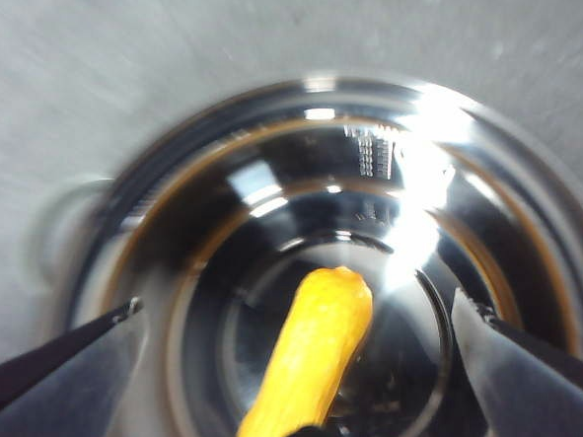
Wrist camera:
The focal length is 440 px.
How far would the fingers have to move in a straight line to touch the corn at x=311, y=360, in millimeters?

85

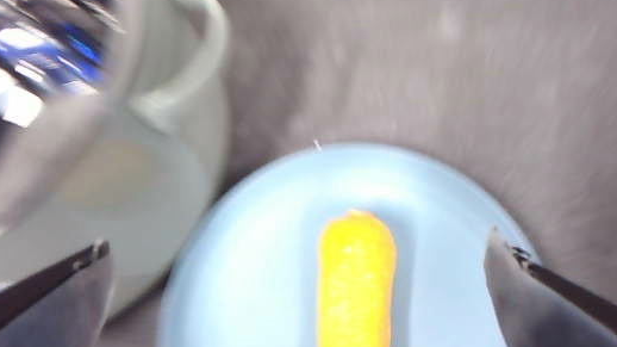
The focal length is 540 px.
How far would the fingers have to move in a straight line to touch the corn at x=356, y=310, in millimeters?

138

